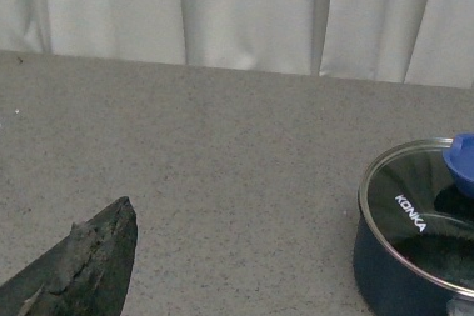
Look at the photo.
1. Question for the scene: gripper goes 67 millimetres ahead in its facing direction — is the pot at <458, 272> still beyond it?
yes
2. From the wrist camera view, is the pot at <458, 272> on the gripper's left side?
no
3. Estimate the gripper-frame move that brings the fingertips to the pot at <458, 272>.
100 millimetres to the right / 185 millimetres down / 160 millimetres forward
